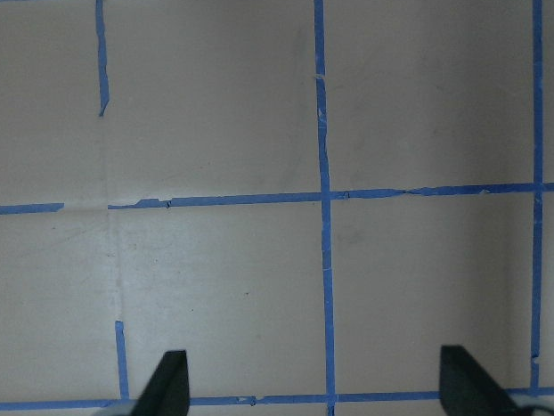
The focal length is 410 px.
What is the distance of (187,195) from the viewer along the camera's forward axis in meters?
0.477

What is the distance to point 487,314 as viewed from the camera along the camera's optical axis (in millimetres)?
475

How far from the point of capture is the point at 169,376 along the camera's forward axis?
0.126m

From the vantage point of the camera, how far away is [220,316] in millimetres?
487

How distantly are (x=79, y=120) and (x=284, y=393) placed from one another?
1.300ft

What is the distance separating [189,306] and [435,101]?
1.197 ft

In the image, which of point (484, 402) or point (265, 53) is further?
point (265, 53)

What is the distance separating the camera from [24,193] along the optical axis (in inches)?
19.02

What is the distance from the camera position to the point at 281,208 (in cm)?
47.4

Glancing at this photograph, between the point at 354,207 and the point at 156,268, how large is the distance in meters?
0.241

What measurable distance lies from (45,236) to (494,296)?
525 mm

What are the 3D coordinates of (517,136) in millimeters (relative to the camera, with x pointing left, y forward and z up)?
(-269, 459, 80)

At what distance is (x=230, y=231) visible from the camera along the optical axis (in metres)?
0.478

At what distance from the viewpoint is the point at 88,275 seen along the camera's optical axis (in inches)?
19.22

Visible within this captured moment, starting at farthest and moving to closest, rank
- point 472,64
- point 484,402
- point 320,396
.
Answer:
point 320,396 > point 472,64 > point 484,402

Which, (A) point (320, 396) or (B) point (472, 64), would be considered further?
(A) point (320, 396)

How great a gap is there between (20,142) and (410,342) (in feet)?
1.665

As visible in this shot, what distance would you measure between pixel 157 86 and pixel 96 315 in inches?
10.89

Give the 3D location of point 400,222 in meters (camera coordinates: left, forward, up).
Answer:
(-0.140, 0.471, -0.016)

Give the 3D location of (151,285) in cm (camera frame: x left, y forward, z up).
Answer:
(14.6, 48.7, -9.1)

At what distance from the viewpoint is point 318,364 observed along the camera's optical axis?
1.596ft

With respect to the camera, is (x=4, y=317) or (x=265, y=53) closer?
(x=265, y=53)

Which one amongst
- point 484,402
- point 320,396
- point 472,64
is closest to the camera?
point 484,402
